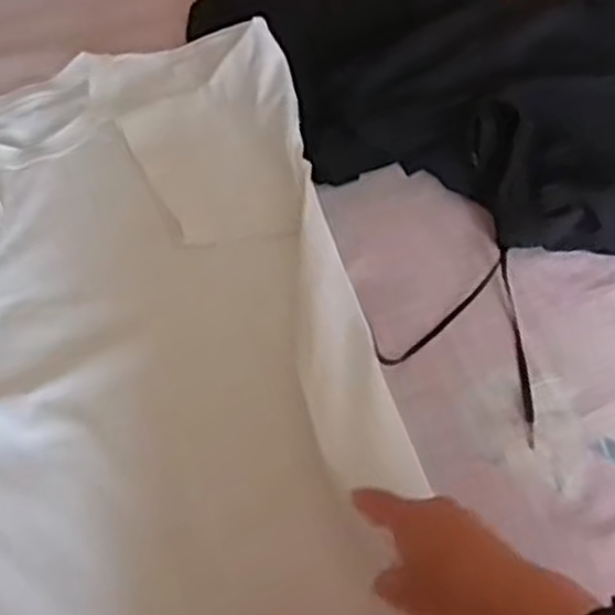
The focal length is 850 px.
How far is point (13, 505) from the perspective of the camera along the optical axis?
2.250 ft

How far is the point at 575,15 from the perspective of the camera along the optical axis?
83.6 centimetres

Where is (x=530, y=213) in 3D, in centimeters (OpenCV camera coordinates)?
(20.6, -8.9, 79.1)

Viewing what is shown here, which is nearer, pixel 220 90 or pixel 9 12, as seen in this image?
pixel 220 90

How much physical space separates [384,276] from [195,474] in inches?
9.27

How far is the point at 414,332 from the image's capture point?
2.465 ft

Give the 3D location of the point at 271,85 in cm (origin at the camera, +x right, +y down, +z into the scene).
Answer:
(-3.7, -23.2, 86.0)

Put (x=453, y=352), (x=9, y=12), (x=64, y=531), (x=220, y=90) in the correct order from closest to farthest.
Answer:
(x=64, y=531)
(x=453, y=352)
(x=220, y=90)
(x=9, y=12)

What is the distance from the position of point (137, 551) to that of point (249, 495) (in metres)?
0.095

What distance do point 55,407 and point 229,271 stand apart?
0.189 m

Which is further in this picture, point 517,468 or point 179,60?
point 179,60

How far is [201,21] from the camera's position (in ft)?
3.146

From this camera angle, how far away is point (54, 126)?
88.2 centimetres

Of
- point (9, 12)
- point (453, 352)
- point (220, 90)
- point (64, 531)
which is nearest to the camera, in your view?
point (64, 531)

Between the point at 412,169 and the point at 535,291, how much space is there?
174mm

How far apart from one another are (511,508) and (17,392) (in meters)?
0.413

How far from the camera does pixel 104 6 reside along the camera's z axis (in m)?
1.031

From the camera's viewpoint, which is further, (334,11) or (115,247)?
(334,11)

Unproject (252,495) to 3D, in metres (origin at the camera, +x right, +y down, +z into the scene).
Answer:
(-0.045, 0.146, 0.704)

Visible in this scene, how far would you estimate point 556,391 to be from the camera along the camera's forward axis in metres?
0.727

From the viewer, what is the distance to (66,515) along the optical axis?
26.90 inches

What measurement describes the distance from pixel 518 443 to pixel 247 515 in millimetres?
222

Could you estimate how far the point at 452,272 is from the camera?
77.5cm
